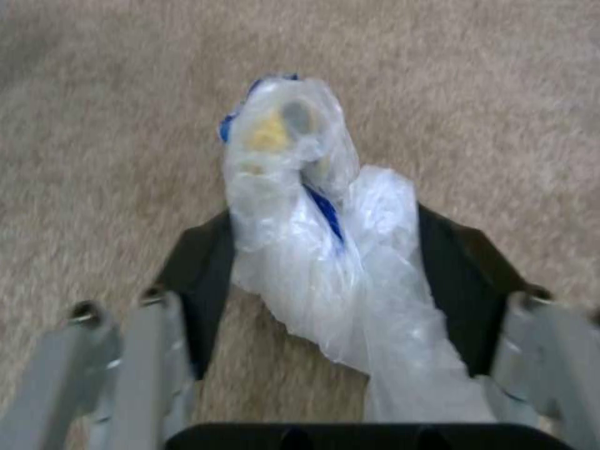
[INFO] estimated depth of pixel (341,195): 13.9 cm.
